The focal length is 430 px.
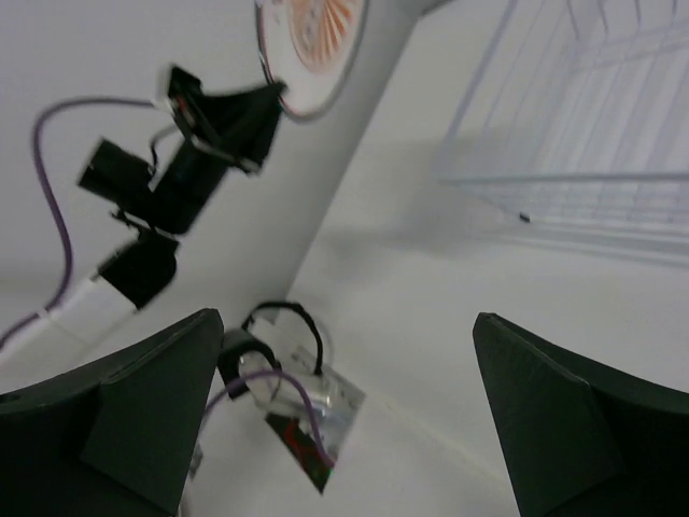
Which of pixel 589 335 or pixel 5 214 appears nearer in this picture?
pixel 589 335

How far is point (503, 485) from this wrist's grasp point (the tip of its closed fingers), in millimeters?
280

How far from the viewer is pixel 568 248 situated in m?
0.39

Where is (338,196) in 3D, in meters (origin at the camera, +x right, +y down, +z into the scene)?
(-0.026, -0.128, 0.809)

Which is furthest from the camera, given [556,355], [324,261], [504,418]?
[324,261]

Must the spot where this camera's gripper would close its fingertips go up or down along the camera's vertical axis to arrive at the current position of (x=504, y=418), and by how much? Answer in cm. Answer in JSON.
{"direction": "down", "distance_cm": 2.4}

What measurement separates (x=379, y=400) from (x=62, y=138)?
653mm

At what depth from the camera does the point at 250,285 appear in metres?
0.89

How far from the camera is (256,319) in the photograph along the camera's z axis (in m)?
0.87

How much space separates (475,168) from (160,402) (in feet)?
1.66

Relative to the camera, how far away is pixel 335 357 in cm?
59.4

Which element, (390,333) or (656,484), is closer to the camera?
(656,484)

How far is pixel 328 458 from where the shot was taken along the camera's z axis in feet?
1.67

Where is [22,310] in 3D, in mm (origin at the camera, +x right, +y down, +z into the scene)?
(-548, 78, 695)

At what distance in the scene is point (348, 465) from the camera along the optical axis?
1.586 feet

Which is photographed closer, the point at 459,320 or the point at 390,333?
the point at 459,320

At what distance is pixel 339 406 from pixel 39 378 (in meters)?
0.32

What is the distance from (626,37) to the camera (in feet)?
1.46

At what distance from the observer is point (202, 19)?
0.78 m

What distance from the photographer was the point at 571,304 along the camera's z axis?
1.194ft

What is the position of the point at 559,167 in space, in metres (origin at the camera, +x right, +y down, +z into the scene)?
(0.216, -0.100, 0.439)

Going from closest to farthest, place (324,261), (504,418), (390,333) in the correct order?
1. (504,418)
2. (390,333)
3. (324,261)

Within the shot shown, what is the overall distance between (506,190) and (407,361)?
0.23 m

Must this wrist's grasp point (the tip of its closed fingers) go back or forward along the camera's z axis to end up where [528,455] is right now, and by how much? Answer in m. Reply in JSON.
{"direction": "back", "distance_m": 0.042}

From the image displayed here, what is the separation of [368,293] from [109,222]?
484mm

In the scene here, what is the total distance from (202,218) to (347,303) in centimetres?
37.6

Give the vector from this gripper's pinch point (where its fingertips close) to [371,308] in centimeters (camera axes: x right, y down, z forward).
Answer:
(2.9, 3.9, 42.9)
